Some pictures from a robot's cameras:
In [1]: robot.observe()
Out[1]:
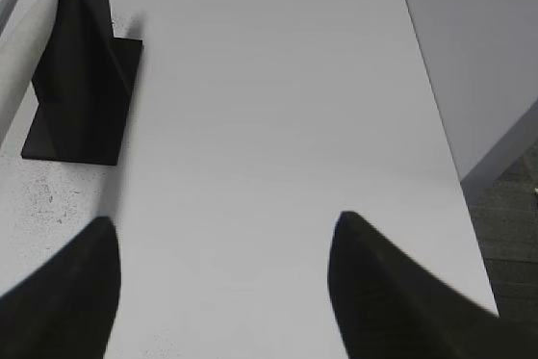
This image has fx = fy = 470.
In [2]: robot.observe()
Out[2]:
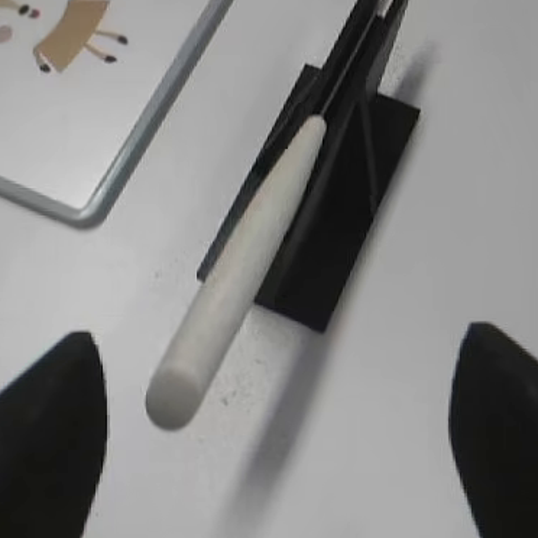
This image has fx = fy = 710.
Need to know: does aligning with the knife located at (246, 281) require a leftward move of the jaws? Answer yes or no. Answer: Yes.
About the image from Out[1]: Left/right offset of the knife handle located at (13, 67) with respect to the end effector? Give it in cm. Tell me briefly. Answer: 11.2 cm left to line up with the knife handle located at (13, 67).
